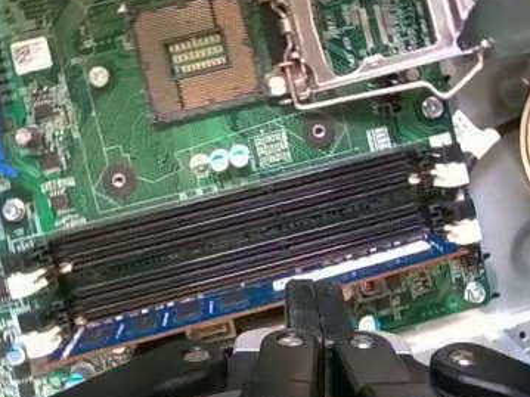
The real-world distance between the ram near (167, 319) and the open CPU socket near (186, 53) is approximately 92 mm.
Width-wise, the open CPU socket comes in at 39 mm.
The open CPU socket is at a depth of 211 mm.
